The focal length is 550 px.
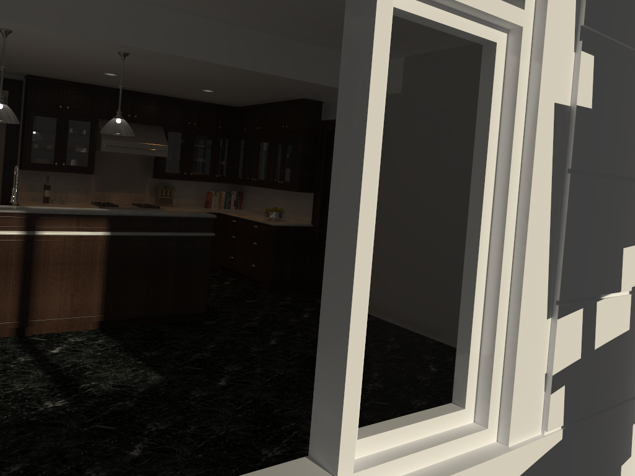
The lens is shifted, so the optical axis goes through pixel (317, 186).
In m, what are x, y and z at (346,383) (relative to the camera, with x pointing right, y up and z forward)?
(0.09, -0.60, 1.66)

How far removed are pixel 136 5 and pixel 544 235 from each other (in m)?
4.15

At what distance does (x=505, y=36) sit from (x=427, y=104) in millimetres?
3792

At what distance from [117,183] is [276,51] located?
12.5 feet

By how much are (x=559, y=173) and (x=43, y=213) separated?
4.11 metres

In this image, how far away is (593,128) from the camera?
2.29 metres

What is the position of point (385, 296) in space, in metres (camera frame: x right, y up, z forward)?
(0.77, -1.26, 6.23)

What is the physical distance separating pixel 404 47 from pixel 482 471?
4.56 metres

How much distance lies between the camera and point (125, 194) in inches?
326

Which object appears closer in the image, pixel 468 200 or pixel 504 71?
pixel 504 71

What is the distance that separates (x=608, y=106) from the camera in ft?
7.73

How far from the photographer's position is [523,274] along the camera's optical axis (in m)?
2.09

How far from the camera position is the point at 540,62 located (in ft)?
6.82

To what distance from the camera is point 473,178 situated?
2.14 m

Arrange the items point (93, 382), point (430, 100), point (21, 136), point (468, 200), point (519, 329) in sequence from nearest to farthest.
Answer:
1. point (519, 329)
2. point (93, 382)
3. point (468, 200)
4. point (430, 100)
5. point (21, 136)

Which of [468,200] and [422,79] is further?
[422,79]

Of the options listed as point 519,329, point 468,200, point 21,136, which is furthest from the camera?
point 21,136

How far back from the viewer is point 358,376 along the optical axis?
1685 mm

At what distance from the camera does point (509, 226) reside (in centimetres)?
210

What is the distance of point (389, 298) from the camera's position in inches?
243

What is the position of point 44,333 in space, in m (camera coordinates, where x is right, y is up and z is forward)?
(-2.38, -1.29, 4.78)

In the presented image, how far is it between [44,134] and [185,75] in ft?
8.17

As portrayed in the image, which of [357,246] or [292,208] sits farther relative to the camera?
[292,208]
